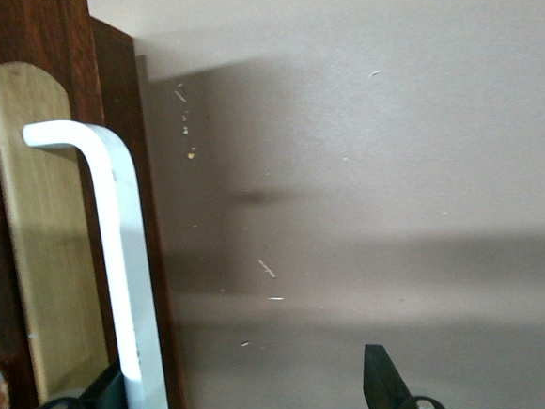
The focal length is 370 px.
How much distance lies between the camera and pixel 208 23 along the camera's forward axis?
0.858 ft

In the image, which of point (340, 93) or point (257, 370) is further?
point (257, 370)

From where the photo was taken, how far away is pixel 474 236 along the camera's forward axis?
8.59 inches

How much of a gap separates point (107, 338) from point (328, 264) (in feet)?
0.49

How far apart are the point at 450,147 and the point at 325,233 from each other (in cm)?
9.5

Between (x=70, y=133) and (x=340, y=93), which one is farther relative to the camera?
(x=340, y=93)

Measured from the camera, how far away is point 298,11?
24.0 cm

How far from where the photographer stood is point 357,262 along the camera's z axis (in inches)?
9.62

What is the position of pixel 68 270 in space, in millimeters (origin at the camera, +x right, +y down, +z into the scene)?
(-77, 25, 137)

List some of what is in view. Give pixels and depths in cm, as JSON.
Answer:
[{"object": "handle", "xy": [118, 268], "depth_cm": 12.2}]

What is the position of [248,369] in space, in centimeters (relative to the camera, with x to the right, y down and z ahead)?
(-1.9, 12.9, 28.2)

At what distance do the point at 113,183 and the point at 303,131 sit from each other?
0.15 meters

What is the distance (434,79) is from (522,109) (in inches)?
2.02

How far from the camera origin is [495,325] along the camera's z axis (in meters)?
0.22

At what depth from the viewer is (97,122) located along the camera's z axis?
0.16 m

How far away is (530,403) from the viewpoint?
0.22 metres

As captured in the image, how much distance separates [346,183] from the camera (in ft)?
0.79

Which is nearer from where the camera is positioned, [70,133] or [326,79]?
[70,133]
